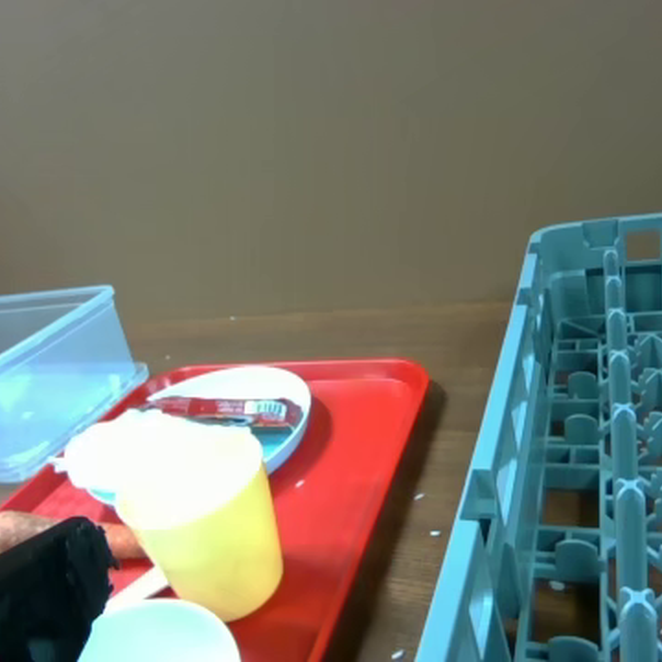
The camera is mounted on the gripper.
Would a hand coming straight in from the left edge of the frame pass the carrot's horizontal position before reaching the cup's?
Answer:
yes
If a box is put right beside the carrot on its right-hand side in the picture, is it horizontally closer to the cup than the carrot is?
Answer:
yes
